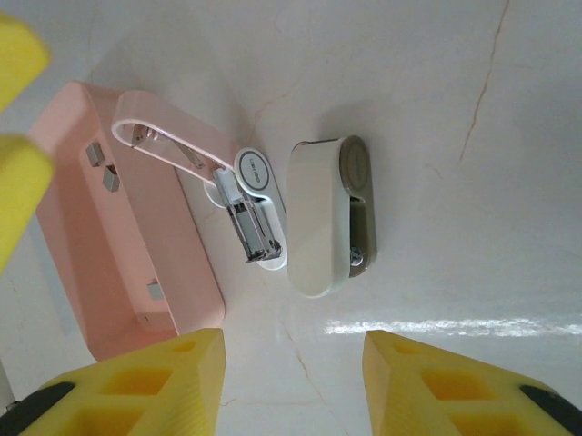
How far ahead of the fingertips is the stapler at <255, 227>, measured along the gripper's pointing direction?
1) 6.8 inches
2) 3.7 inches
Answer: 2) 3.7 inches
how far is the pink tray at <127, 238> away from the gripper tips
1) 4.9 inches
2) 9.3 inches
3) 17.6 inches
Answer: 2) 9.3 inches
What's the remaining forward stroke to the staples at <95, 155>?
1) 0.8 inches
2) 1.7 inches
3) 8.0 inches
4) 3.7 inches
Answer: 3) 8.0 inches
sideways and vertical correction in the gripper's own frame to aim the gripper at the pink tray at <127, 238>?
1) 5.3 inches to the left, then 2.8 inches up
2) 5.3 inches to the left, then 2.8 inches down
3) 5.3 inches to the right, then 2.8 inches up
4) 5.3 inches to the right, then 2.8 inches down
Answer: 2) 5.3 inches to the left, then 2.8 inches down
